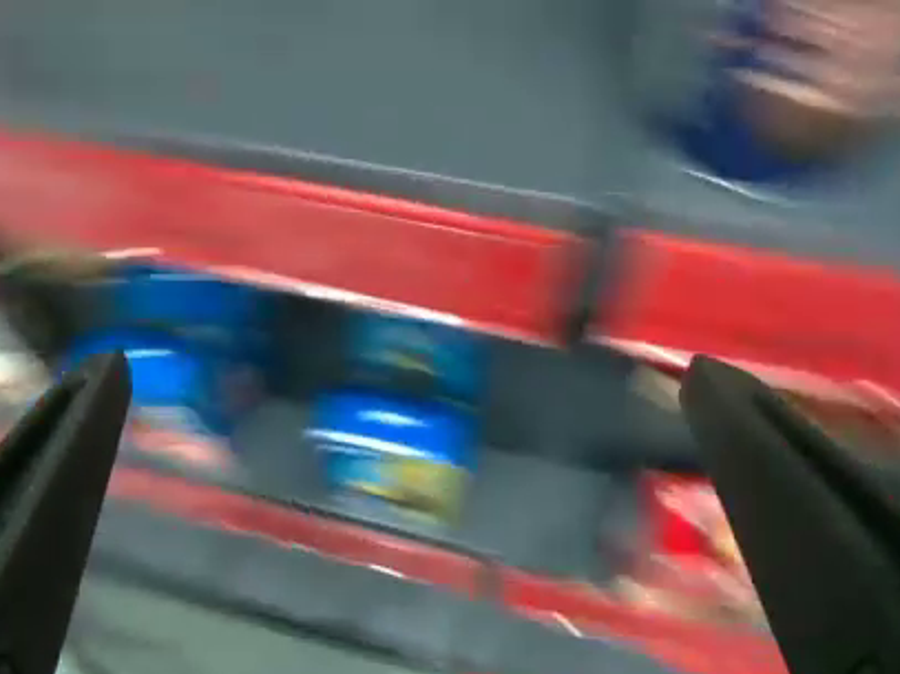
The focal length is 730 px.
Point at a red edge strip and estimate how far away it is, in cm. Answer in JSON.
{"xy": [394, 255], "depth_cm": 24.0}
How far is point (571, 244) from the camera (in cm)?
22.3
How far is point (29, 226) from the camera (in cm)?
27.9
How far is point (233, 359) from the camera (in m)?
0.575
